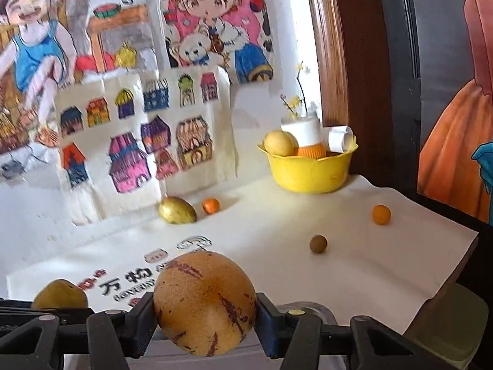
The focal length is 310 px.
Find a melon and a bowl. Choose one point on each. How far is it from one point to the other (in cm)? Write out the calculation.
Melon: pixel (205, 297), depth ≈ 11.0 cm
Bowl: pixel (295, 173), depth ≈ 56.1 cm
Difference in the image plane ≈ 21.7 cm
Depth difference = 56.1 - 11.0 = 45.1 cm
Distance = √(difference in the image plane² + depth difference²) = √(21.7² + 45.1²) = 50.0 cm
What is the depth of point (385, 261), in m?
0.386
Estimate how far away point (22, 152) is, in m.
0.449
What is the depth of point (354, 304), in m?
0.332
